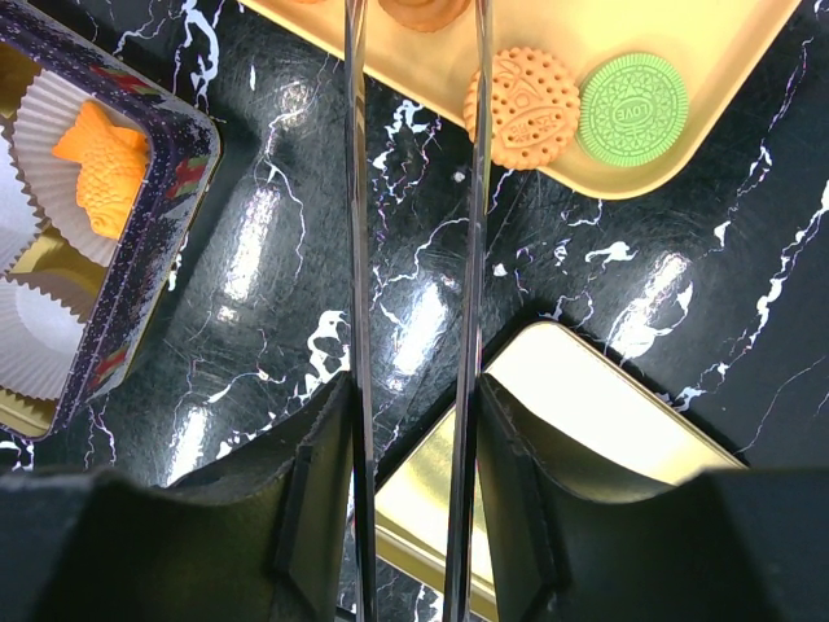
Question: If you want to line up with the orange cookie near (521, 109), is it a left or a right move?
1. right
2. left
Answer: 1

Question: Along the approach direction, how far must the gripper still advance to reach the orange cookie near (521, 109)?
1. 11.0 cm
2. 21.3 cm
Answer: 1

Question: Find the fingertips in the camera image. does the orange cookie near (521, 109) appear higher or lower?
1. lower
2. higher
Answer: 2

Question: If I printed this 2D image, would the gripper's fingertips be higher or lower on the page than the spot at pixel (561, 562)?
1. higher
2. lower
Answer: 1

